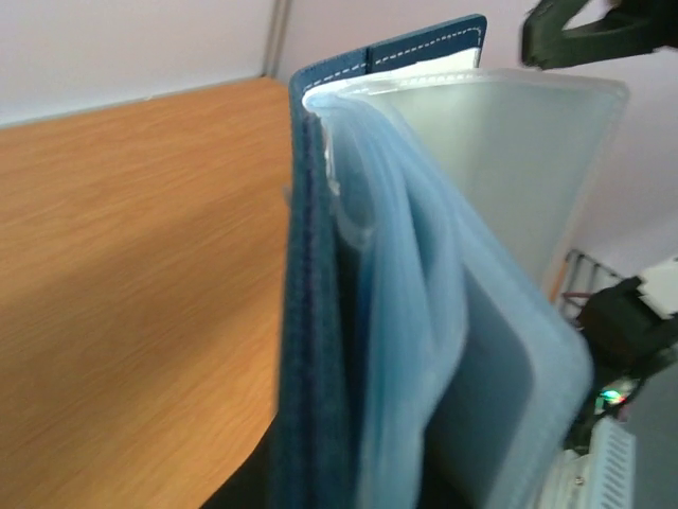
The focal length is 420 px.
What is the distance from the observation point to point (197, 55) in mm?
756

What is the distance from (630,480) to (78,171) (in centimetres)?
71.8

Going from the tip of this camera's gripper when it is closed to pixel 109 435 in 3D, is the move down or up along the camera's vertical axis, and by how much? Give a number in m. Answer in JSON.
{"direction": "down", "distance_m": 0.109}

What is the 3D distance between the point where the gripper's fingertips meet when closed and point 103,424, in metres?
0.311

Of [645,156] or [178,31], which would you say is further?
[178,31]

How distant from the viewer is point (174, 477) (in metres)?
0.312

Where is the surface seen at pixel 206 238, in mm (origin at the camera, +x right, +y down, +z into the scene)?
(-156, -16, 499)

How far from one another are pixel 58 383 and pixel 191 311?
12.6 centimetres

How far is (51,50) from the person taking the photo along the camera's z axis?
556 millimetres

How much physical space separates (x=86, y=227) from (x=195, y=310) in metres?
0.163

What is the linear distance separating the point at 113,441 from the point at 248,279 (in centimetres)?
20.6

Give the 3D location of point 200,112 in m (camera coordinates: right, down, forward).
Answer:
(-0.230, -0.236, 0.703)

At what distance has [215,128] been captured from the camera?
2.233 ft

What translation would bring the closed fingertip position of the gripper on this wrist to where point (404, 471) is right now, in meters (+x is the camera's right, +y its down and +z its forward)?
(0.009, -0.004, -0.039)

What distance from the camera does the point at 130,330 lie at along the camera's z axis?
38.7 cm

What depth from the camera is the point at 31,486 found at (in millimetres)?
285

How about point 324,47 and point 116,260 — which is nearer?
point 116,260

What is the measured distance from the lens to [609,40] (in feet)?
0.513

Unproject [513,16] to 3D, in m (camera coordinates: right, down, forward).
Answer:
(0.270, -0.357, 0.625)

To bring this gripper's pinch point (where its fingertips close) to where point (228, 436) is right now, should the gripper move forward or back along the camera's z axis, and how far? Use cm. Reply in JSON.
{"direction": "forward", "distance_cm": 25.0}

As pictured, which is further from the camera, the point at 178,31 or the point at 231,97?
the point at 231,97

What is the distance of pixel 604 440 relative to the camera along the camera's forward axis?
1.479 feet

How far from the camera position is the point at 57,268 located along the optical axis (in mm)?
411

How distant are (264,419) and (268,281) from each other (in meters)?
0.162

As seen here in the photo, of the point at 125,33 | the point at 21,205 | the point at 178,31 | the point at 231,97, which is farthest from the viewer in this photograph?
the point at 231,97

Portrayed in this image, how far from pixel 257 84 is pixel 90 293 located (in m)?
0.593

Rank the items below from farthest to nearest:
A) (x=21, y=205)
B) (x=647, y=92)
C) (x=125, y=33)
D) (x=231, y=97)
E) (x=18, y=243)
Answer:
(x=231, y=97) → (x=125, y=33) → (x=647, y=92) → (x=21, y=205) → (x=18, y=243)
